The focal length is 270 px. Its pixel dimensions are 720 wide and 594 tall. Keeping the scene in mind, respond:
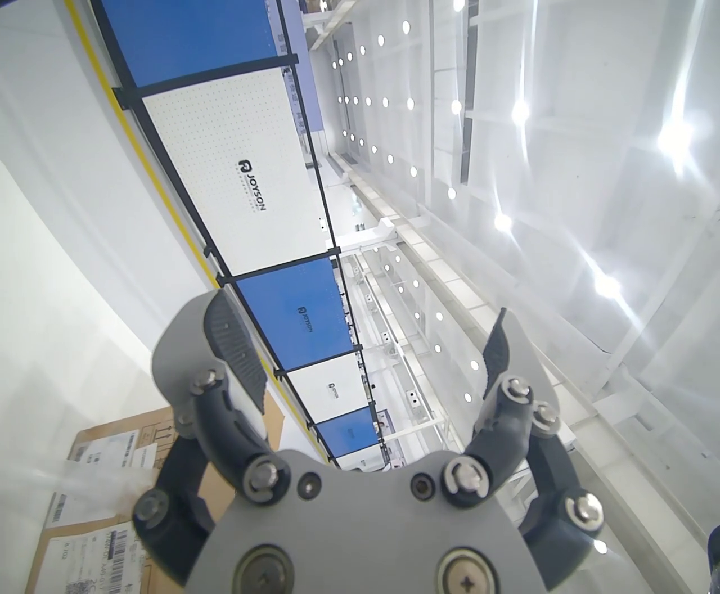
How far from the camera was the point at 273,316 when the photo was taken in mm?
2963

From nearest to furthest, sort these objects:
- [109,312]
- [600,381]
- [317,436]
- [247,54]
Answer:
[109,312], [247,54], [317,436], [600,381]

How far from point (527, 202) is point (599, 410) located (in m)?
6.32

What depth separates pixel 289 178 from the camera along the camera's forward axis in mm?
2200

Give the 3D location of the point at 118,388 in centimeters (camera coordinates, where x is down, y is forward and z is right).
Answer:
(15.1, 42.1, -41.2)

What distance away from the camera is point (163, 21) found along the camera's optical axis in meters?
1.46

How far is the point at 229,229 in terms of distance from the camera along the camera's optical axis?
230.9 cm

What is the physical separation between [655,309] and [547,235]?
332.6 cm

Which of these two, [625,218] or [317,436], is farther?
[625,218]

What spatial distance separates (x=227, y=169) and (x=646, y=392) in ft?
32.71

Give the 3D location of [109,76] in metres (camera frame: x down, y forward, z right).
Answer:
(-1.400, 1.531, -1.642)

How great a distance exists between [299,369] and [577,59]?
29.240 ft

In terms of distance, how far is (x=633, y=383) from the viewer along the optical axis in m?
6.74

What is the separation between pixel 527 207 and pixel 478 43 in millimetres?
5390

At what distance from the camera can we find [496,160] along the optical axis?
28.914 feet

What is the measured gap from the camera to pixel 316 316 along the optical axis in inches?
122.27

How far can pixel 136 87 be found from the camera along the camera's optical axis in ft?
5.30

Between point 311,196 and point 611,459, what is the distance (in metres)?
8.92

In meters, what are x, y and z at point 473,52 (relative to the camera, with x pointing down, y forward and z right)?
(-7.879, 8.146, 3.410)

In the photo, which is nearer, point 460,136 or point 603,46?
point 603,46

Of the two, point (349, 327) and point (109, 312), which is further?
point (349, 327)

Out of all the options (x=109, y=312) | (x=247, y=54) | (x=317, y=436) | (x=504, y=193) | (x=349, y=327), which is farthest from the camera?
(x=504, y=193)

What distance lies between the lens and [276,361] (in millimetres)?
3370
